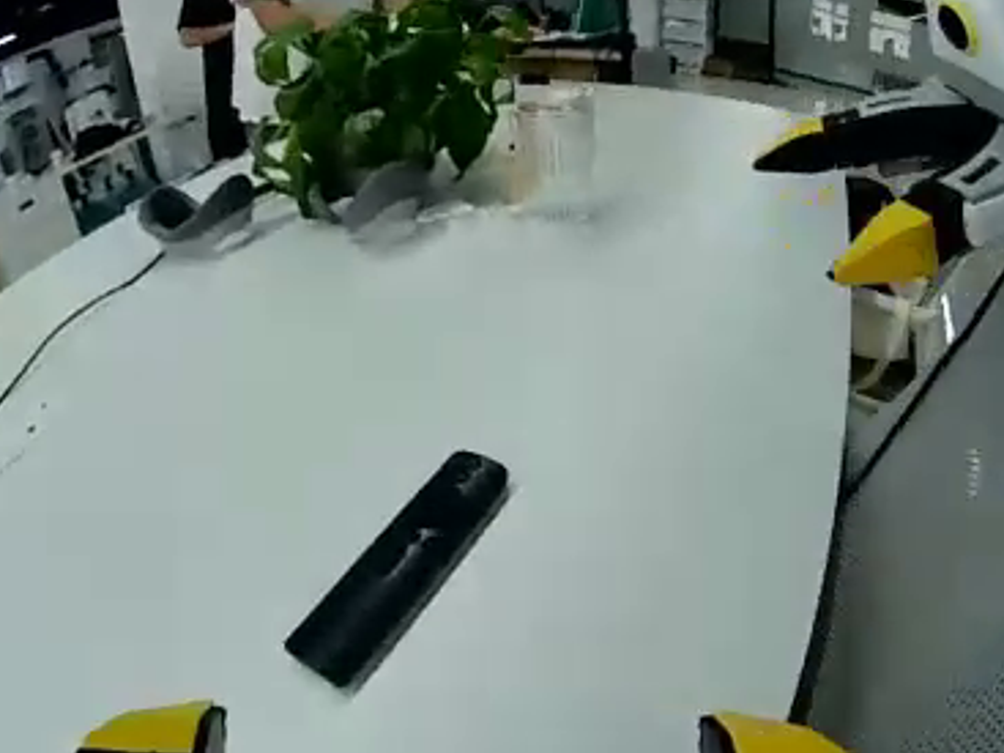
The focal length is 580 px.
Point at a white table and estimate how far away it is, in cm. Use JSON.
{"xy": [660, 354], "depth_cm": 40.7}
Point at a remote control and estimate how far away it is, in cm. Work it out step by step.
Location: (398, 568)
Edge pixels: (373, 540), (436, 594)
Apparent span = sqrt((436 - 373)^2 + (594 - 540)^2) = 83 px
Real span: about 4.3 cm
Distance from the camera = focal length * real span / apparent span = 580 * 4.3 / 83 = 30.0 cm
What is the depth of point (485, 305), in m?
0.48
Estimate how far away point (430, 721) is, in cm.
22.9
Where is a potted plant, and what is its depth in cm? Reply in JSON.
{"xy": [387, 94], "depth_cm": 56.9}
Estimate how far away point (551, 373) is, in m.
0.40
